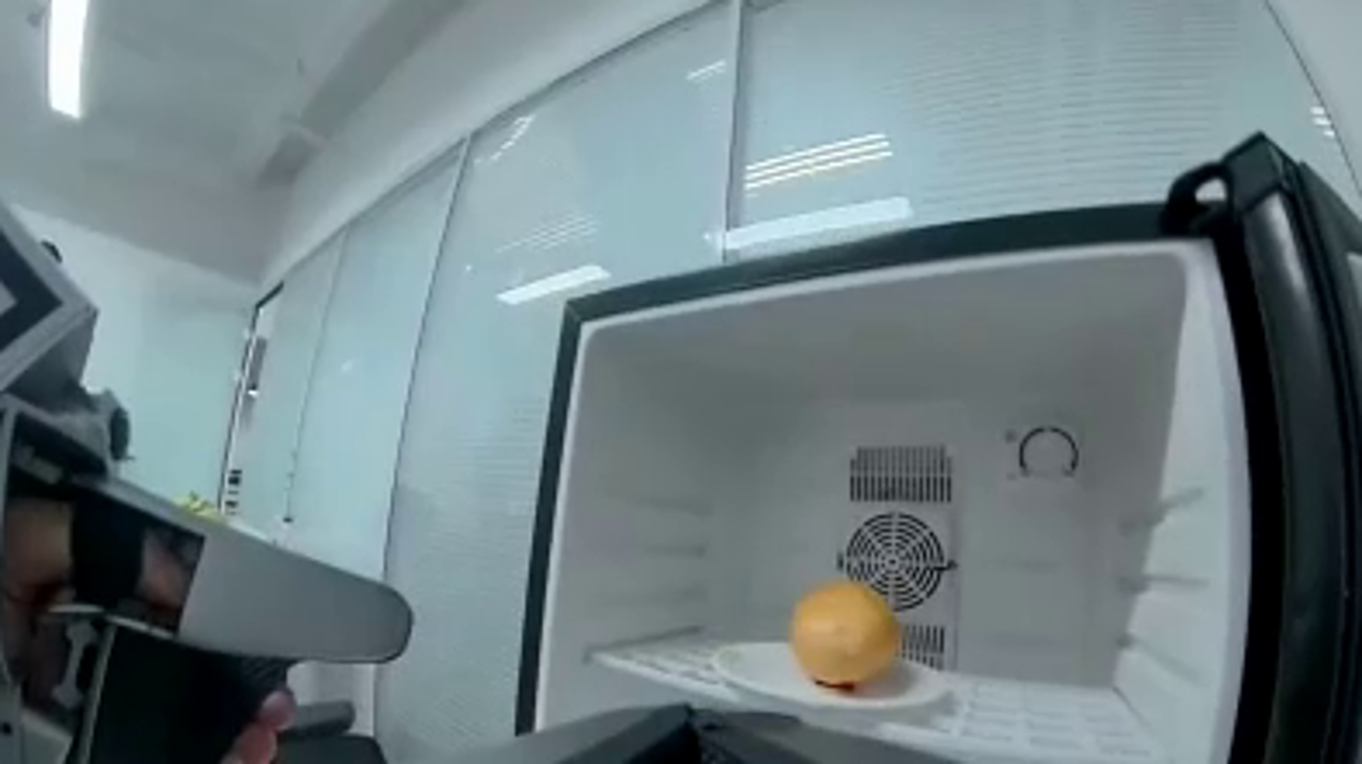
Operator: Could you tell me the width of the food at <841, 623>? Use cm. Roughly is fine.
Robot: 6 centimetres
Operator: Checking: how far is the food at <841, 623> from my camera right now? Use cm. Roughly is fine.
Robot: 29 centimetres
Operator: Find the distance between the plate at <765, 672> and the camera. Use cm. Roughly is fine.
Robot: 31 centimetres
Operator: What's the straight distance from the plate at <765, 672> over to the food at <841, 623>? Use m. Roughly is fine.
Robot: 0.06 metres
